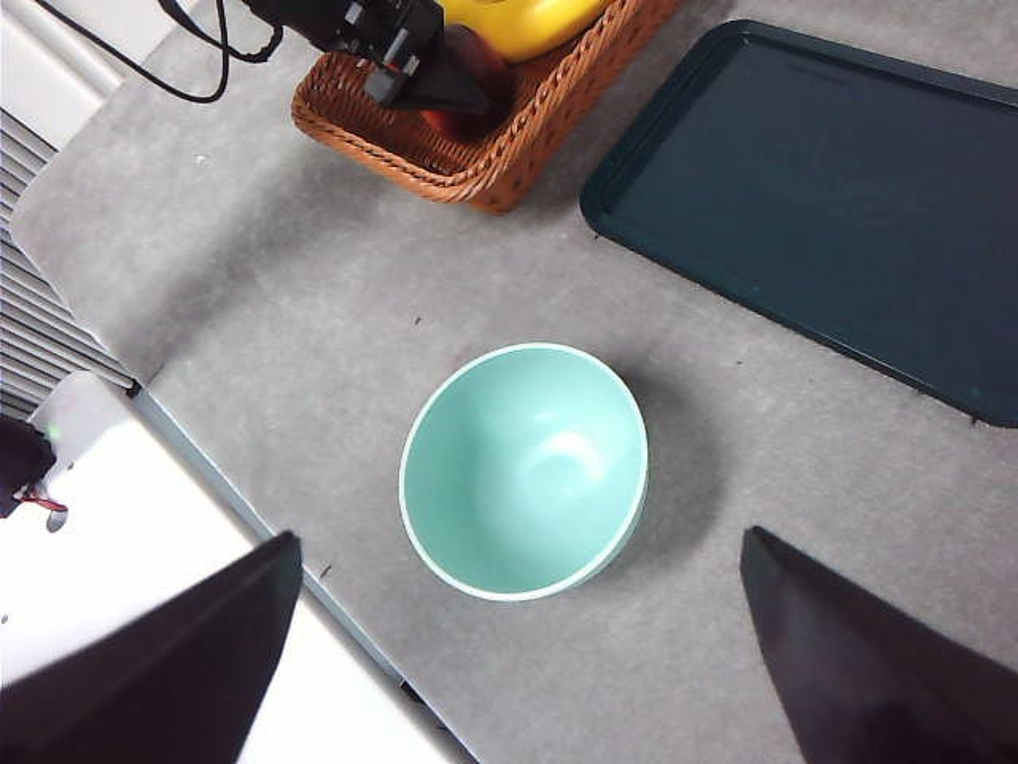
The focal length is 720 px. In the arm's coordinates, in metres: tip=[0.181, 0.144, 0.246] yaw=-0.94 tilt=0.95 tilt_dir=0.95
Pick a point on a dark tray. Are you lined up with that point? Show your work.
Dark tray: pixel (829, 183)
Where the gripper would land, going straight down: (727, 692)
Error right in the picture ≈ 0.086 m
Error up in the picture ≈ 0.245 m
Picture right, in the arm's axes = (cos(yaw), sin(yaw)) = (cos(-0.94), sin(-0.94)) = (0.590, -0.808)
Picture up, in the arm's axes = (-sin(yaw), cos(yaw)) = (0.808, 0.590)
Move = error right × picture right + error up × picture up = 0.086 × (0.590, -0.808) + 0.245 × (0.808, 0.590) = (0.249, 0.075) m
New position = tip + move = (0.181, 0.144) + (0.249, 0.075) = (0.430, 0.219) m
Length of the move = √(0.249² + 0.075²) = 0.260 m
Lined up (within 0.02 m)? 0.260 ≥ 0.02, so no
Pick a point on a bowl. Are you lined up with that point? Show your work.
Bowl: pixel (525, 462)
Where the gripper would land, going straight down: (727, 692)
Error right in the picture ≈ -0.088 m
Error up in the picture ≈ 0.113 m
Picture right, in the arm's axes = (cos(yaw), sin(yaw)) = (cos(-0.94), sin(-0.94)) = (0.590, -0.808)
Picture up, in the arm's axes = (-sin(yaw), cos(yaw)) = (0.808, 0.590)
Move = error right × picture right + error up × picture up = -0.088 × (0.590, -0.808) + 0.113 × (0.808, 0.590) = (0.039, 0.138) m
New position = tip + move = (0.181, 0.144) + (0.039, 0.138) = (0.220, 0.282) m
Length of the move = √(0.039² + 0.138²) = 0.143 m
Lined up (within 0.02 m)? 0.143 ≥ 0.02, so no
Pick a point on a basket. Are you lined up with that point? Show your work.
Basket: pixel (489, 174)
Where the gripper would land, going straight down: (727, 692)
Error right in the picture ≈ -0.084 m
Error up in the picture ≈ 0.256 m
Picture right, in the arm's axes = (cos(yaw), sin(yaw)) = (cos(-0.94), sin(-0.94)) = (0.590, -0.808)
Picture up, in the arm's axes = (-sin(yaw), cos(yaw)) = (0.808, 0.590)
Move = error right × picture right + error up × picture up = -0.084 × (0.590, -0.808) + 0.256 × (0.808, 0.590) = (0.157, 0.219) m
New position = tip + move = (0.181, 0.144) + (0.157, 0.219) = (0.338, 0.363) m
Length of the move = √(0.157² + 0.219²) = 0.269 m
Lined up (within 0.02 m)? 0.269 ≥ 0.02, so no
